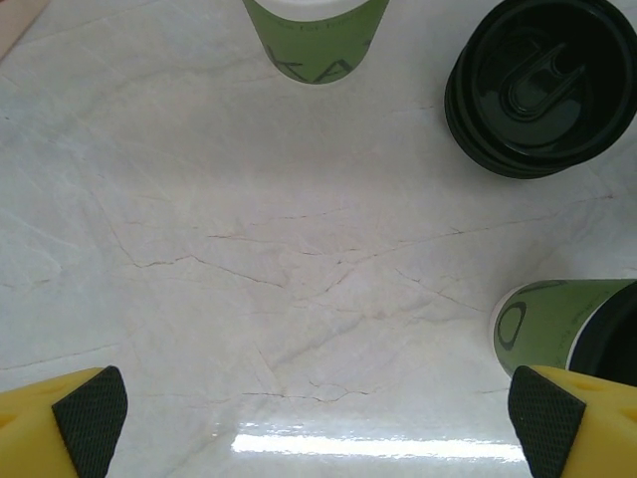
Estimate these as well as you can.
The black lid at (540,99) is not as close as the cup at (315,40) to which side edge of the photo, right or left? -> left
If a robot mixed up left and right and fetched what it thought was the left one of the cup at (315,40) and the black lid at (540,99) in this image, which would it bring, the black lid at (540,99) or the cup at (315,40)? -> the black lid
